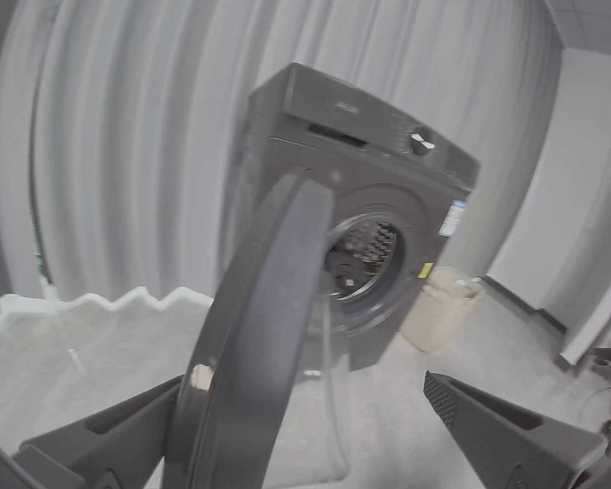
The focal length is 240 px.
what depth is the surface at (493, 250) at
about 204.4 cm
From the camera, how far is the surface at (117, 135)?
about 61.7 cm
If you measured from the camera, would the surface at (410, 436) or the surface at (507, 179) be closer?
the surface at (410, 436)
